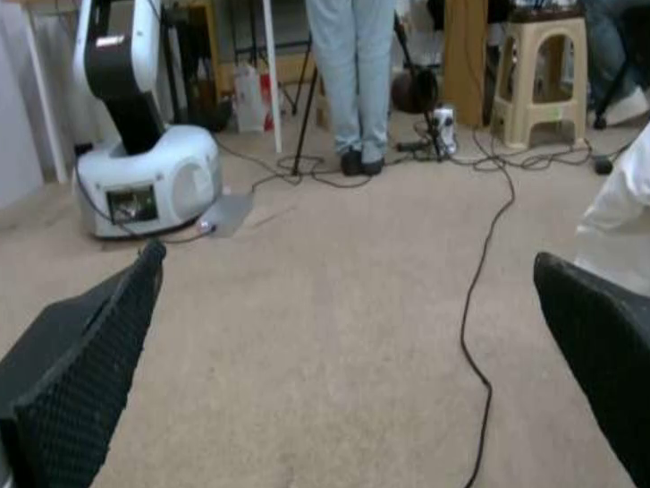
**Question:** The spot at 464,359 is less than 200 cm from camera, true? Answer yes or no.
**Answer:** yes

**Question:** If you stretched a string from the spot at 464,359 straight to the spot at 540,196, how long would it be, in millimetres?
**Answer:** I get 868 mm.

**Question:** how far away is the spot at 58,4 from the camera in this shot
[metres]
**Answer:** 2.128 m, roughly.

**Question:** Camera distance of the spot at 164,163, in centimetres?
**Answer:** Its depth is about 151.5 cm.

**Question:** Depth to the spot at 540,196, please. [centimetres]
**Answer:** It's about 156.2 cm away.

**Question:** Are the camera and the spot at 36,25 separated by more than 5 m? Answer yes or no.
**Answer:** no

